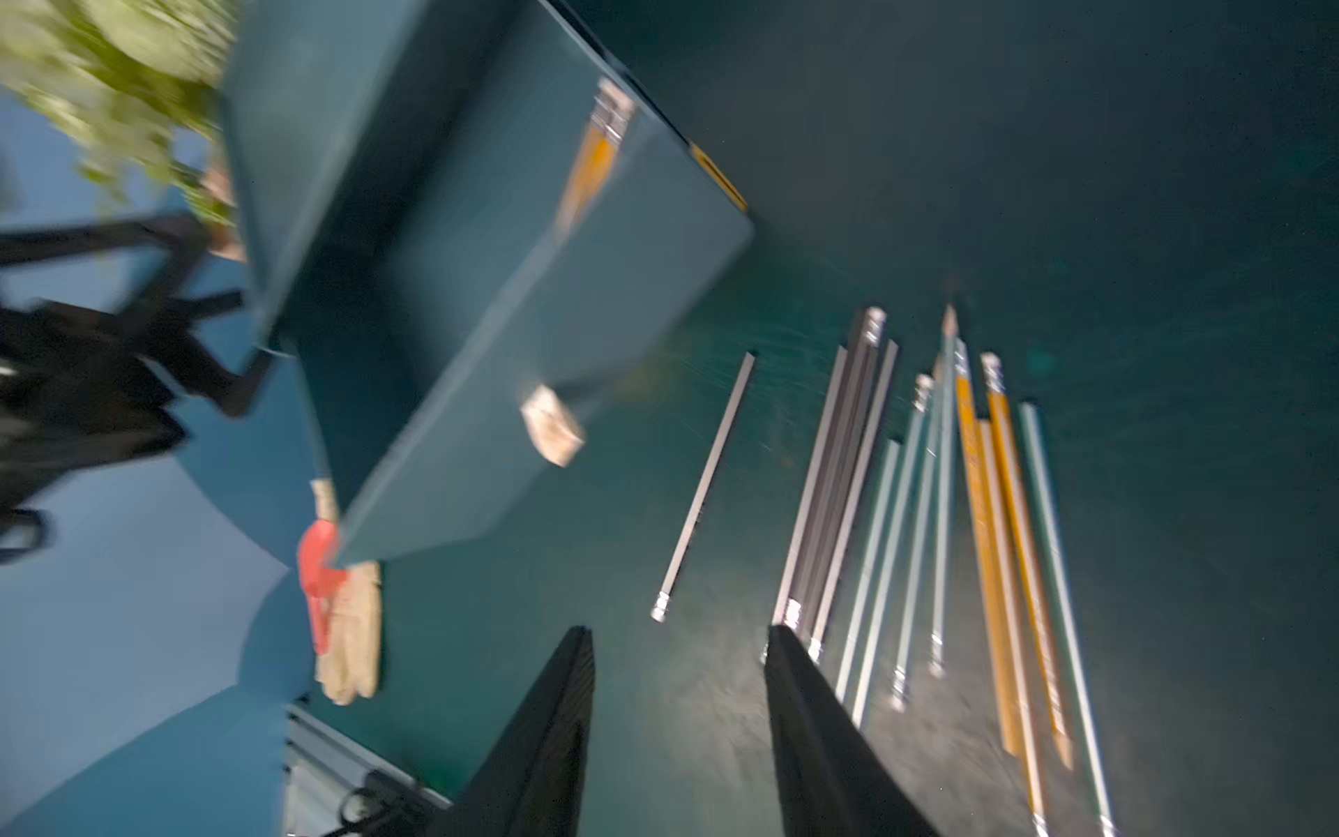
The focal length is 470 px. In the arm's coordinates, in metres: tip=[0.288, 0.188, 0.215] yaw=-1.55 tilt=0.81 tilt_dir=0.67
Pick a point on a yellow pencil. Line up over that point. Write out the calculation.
Yellow pencil: at (1006, 451)
Spot straight below the gripper: (876, 549)
Gap right in the image ~ 0.064 m
Gap up in the image ~ 0.051 m
Image right, in the arm's axes = (cos(yaw), sin(yaw)) = (cos(-1.55), sin(-1.55)) = (0.021, -1.000)
Image up, in the arm's axes = (-sin(yaw), cos(yaw)) = (1.000, 0.021)
Move = gap right * image right + gap up * image up = 0.064 * (0.021, -1.000) + 0.051 * (1.000, 0.021) = (0.052, -0.063) m
Goal = tip + move = (0.288, 0.188) + (0.052, -0.063) = (0.340, 0.125) m
Length of the move = sqrt(0.052**2 + (-0.063)**2) = 0.082 m
Already lined up (within 0.02 m)? 0.082 >= 0.02, so no
